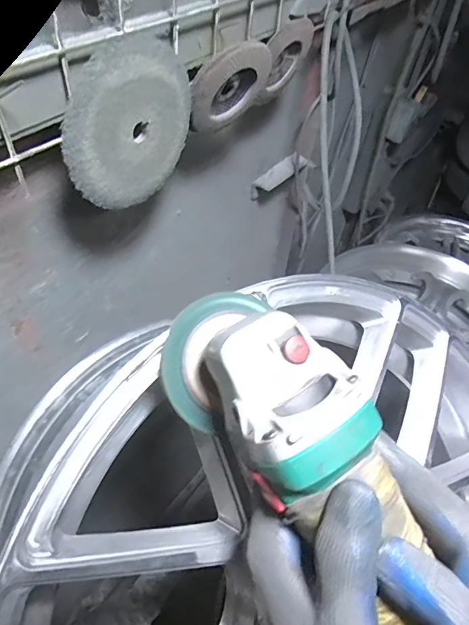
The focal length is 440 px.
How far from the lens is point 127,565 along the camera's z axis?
25.5 centimetres

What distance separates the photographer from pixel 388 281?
105.9cm

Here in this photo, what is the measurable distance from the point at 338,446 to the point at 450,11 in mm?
1030

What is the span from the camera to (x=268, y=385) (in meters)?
0.226

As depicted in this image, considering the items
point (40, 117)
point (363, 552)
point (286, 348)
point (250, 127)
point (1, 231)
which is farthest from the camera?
point (250, 127)

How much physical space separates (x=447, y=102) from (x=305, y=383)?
1.465 m

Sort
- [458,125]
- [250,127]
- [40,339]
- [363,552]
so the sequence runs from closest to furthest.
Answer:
[363,552] → [40,339] → [250,127] → [458,125]

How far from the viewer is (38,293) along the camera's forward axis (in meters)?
0.435

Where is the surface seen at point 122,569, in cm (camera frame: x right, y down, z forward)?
(-6.5, 14.9, 25.3)

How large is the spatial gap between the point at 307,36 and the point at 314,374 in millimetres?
393

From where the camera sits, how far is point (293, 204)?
2.564 feet

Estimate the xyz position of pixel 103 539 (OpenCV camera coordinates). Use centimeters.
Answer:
(-8.1, 14.1, 27.0)

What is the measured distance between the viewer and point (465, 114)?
54.01 inches

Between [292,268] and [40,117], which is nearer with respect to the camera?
[40,117]

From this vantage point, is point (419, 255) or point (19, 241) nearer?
point (19, 241)

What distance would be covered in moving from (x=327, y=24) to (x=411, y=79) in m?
0.649

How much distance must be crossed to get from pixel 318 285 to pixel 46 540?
0.258 meters

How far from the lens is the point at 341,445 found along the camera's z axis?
0.214 meters

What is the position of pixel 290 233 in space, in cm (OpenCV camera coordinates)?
(10.7, -15.1, 83.5)

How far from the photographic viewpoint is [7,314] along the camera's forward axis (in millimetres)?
414

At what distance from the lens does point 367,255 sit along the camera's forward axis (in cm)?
104.3

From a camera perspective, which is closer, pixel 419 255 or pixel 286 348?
pixel 286 348

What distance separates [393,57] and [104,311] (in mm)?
819
